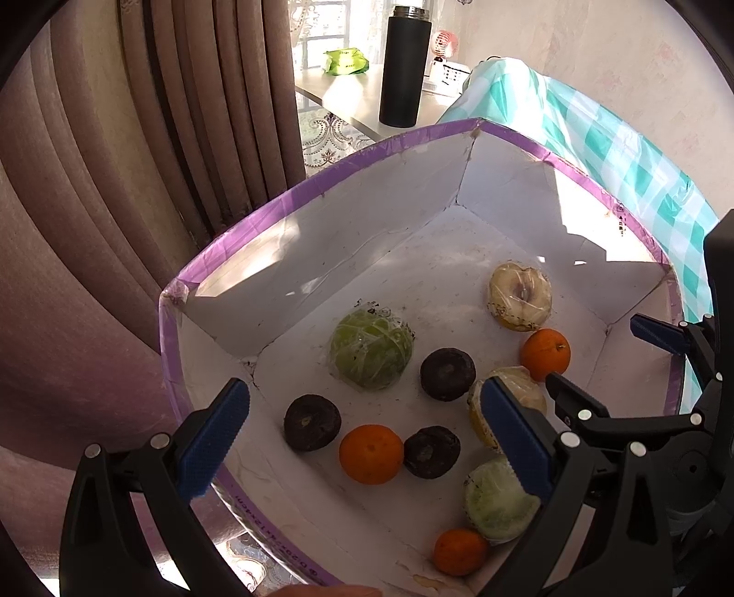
Q1. Please report the distance between the lens and the point at (205, 466).
A1. Roughly 0.065 meters from the viewpoint.

Q2. Kindly provide the distance between the point at (518, 405) and the point at (405, 328).
A2. I'd say 0.128 meters.

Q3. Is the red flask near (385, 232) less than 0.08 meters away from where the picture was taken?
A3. I can't see the red flask here.

Q4. Which has the larger depth value, the point at (138, 252) or the wrapped green fruit near (372, 349)?
A4. The farther one is the point at (138, 252).

Q5. Give the pixel coordinates of any box.
A5. (294, 198)

Q6. Point to the black flask.
A6. (404, 69)

